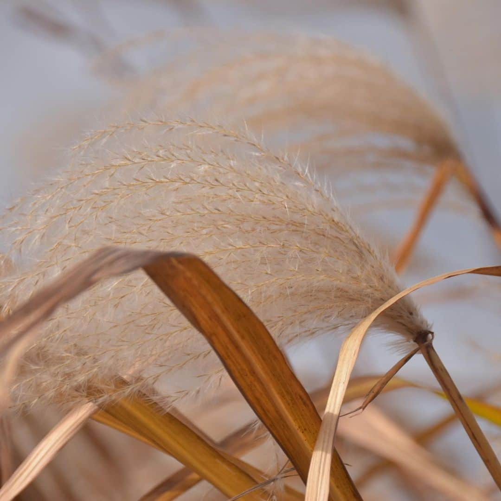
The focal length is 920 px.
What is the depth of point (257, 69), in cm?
52.2
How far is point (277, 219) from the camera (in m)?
0.308
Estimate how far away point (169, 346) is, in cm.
30.1
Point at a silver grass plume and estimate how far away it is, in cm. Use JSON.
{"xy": [305, 107], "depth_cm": 52.2}
